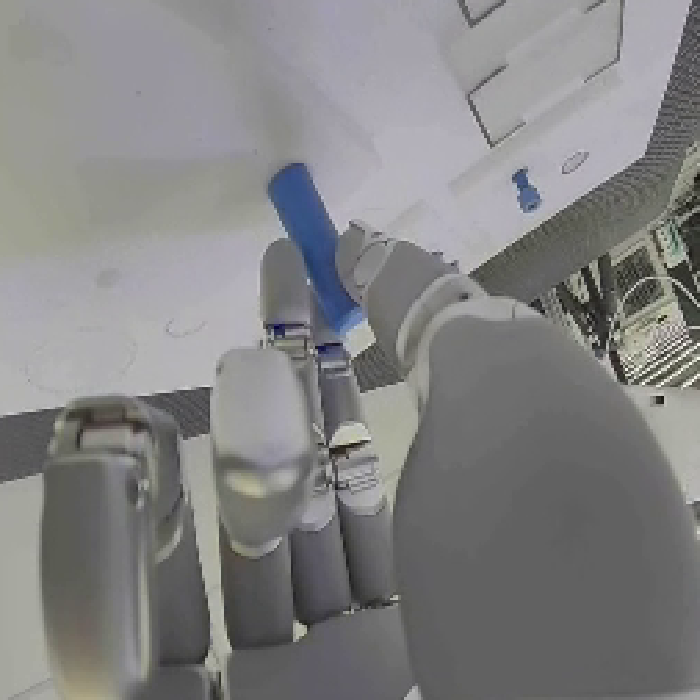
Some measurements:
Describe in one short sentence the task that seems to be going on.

A robotic hand seems to be picking up or placing an object on a white surface.

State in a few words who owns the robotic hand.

Can't tell from the photo.

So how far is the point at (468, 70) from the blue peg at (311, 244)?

About 3.1 in apart.

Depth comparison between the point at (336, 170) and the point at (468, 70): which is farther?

I'd go with the point at (336, 170).

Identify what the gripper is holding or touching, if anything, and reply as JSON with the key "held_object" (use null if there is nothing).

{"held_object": "blue cylindrical object"}

